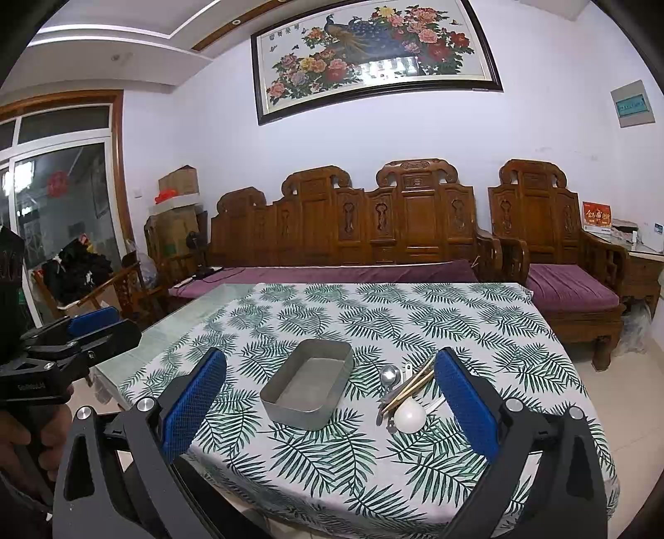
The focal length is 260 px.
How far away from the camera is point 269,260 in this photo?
6.322ft

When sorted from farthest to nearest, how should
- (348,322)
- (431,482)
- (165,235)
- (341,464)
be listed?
(165,235) > (348,322) > (341,464) > (431,482)

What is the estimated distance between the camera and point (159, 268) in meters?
1.75

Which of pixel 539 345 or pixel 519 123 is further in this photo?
pixel 519 123

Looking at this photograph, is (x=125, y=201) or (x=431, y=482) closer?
(x=431, y=482)

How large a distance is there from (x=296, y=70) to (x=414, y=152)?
3.671 feet

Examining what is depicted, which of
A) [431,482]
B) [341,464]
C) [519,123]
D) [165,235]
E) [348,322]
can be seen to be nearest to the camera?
[431,482]

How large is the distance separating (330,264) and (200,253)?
3.842ft

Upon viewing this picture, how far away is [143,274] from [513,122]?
2945 millimetres

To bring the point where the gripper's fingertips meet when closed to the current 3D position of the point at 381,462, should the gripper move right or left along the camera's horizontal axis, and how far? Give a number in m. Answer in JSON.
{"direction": "right", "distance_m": 0.074}

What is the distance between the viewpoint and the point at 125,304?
107.9 centimetres

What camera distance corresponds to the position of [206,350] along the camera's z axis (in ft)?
2.19

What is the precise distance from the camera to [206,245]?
2150 mm

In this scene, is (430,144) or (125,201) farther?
(125,201)

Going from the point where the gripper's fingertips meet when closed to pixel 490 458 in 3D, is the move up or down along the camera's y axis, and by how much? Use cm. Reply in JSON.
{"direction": "down", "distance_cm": 2.2}

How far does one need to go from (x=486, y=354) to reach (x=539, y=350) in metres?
0.15

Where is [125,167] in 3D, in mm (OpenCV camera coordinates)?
(-1949, -1072, 1665)

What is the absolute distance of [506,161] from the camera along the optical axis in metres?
1.21

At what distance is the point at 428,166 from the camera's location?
55.43 inches

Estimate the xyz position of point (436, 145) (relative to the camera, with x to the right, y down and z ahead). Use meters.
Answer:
(0.673, -0.856, 1.364)

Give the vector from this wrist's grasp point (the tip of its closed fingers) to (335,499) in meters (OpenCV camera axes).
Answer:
(0.006, 0.262, 0.123)

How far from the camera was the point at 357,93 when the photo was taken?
140.6cm

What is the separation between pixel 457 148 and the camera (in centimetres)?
131.6

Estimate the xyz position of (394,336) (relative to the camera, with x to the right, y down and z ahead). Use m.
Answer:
(0.163, 0.145, 0.627)

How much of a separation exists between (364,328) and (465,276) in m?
0.81

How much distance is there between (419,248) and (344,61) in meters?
1.45

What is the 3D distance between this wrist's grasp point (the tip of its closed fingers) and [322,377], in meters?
0.42
